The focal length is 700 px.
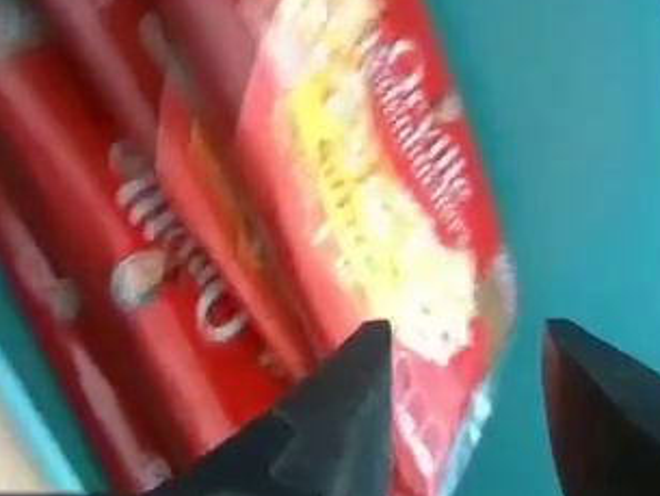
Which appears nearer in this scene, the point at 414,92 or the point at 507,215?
the point at 414,92

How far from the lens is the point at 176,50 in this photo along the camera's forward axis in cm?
15.3

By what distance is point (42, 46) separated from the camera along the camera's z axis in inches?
5.82

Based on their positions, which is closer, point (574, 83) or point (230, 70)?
point (230, 70)

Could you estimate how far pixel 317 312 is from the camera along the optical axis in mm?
164

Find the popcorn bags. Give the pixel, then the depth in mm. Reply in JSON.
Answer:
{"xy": [306, 202], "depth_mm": 158}

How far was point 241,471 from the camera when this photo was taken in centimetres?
6.3

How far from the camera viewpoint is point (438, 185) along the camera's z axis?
7.39 inches

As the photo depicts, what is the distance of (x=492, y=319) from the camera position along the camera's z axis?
0.688 ft

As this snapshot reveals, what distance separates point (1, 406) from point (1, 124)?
0.08m

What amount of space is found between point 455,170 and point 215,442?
0.10 metres

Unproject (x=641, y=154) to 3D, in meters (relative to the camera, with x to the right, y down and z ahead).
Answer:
(0.088, -0.026, 0.188)

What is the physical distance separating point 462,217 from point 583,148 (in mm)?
41

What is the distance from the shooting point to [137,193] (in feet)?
0.53

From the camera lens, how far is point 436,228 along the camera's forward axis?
18.8 cm

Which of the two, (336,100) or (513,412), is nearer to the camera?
(336,100)

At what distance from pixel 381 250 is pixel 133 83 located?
68 millimetres

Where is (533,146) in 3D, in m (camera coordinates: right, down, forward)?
(0.061, -0.030, 0.203)
